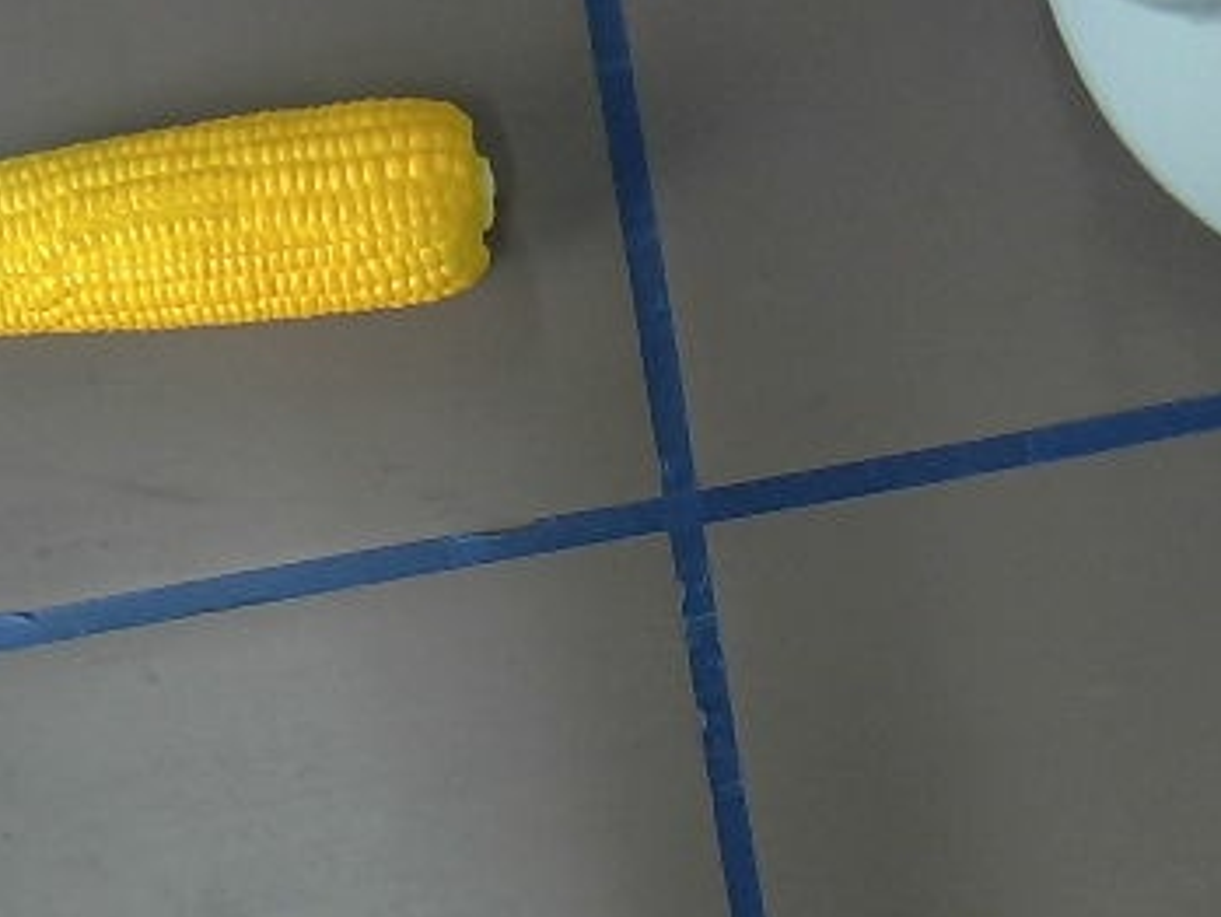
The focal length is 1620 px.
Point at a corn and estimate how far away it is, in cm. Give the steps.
Position in the image: (341, 204)
Endpoints: (131, 133), (153, 328)
Size in pixels = √((153 − 131)² + (328 − 133)²) = 196 px
Physical size ≈ 4.8 cm
Depth = focal length × physical size / size in pixels = 1620 × 4.8 / 196 = 39.7 cm
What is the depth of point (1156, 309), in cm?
44.8
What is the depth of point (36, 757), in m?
0.472
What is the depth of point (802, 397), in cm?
45.3
